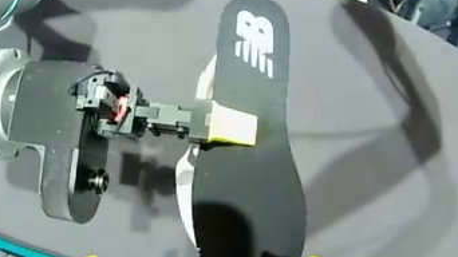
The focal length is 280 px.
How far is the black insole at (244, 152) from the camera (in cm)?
21.1
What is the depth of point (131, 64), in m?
0.451
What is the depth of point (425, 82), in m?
0.501
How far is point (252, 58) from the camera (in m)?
0.212
